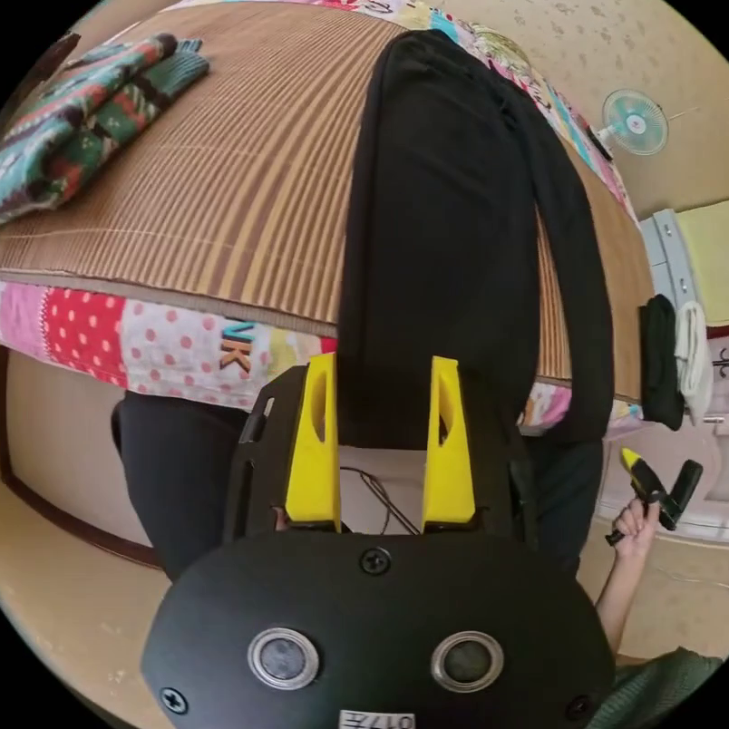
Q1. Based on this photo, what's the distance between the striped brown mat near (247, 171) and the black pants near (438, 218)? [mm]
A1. 190 mm

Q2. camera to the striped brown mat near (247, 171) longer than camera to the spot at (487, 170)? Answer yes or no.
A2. no

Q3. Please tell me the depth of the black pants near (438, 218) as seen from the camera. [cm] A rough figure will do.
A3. 23 cm

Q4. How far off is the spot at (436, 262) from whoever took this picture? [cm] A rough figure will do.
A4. 23 cm

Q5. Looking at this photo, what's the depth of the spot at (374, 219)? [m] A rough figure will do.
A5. 0.21 m

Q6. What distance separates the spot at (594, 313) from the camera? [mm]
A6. 281 mm

